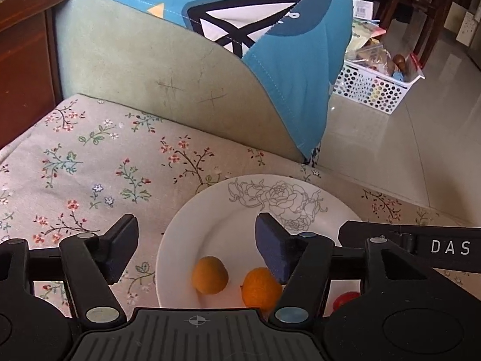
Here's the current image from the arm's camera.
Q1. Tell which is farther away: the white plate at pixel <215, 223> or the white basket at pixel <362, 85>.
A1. The white basket

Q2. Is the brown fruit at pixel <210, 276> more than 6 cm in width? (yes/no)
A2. No

